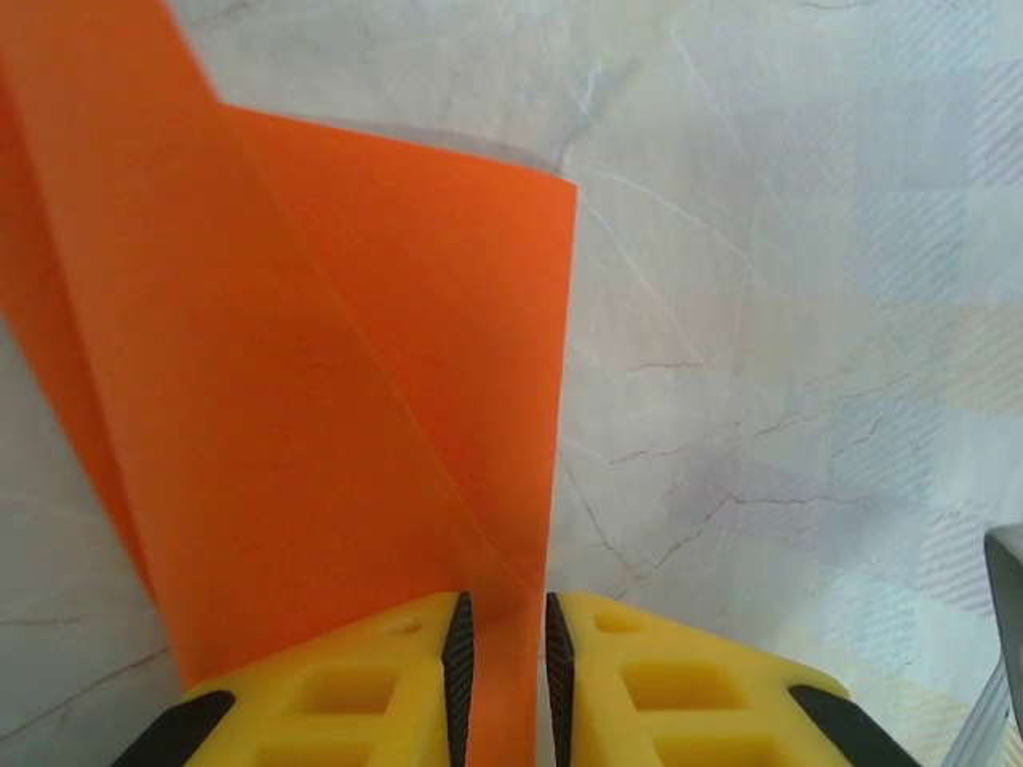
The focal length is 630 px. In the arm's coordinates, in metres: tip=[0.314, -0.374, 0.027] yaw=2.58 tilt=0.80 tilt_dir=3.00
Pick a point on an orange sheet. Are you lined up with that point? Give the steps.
Orange sheet: pixel (290, 328)
Going straight down, the gripper lands at: (488, 612)
Error right in the image ≈ -0.029 m
Error up in the image ≈ 0.044 m
Image right, in the arm's axes = (cos(yaw), sin(yaw)) = (cos(2.58), sin(2.58)) = (-0.846, 0.533)
Image up, in the arm's axes = (-sin(yaw), cos(yaw)) = (-0.533, -0.846)
Move = error right × image right + error up × image up = -0.029 × (-0.846, 0.533) + 0.044 × (-0.533, -0.846) = (0.001, -0.053) m
Target = tip + move = (0.314, -0.374) + (0.001, -0.053) = (0.315, -0.427) m
Length of the move = √(0.001² + (-0.053)²) = 0.053 m
Lined up (within 0.02 m)? 0.053 ≥ 0.02, so no
